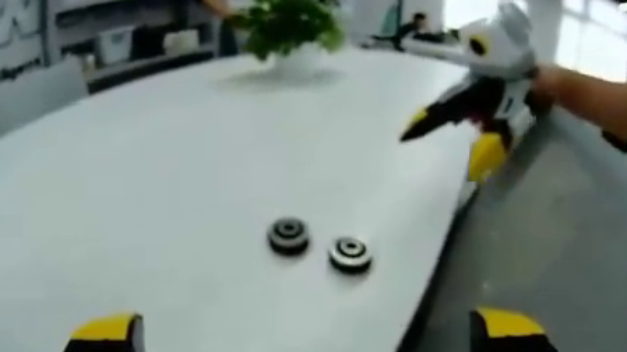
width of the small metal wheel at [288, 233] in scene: 40 mm
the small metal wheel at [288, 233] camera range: 292 mm
